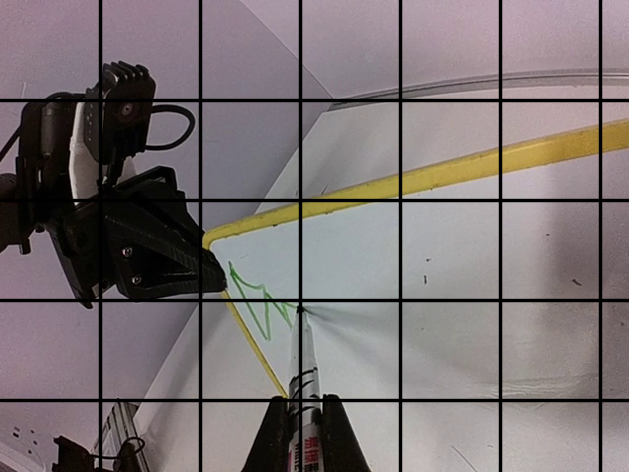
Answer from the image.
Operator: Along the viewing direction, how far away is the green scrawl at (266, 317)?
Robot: roughly 17 centimetres
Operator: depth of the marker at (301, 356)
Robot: roughly 11 centimetres
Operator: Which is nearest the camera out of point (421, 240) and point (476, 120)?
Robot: point (421, 240)
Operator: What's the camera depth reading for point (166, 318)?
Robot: roughly 56 centimetres
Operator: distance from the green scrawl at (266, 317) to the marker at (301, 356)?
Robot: roughly 6 centimetres
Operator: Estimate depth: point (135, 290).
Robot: roughly 20 centimetres
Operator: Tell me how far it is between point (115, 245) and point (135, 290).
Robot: roughly 3 centimetres
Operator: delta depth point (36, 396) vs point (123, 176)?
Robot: roughly 22 centimetres
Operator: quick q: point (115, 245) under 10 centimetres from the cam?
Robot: no
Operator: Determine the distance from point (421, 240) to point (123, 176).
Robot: roughly 20 centimetres
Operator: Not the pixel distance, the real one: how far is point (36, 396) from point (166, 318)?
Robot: roughly 31 centimetres
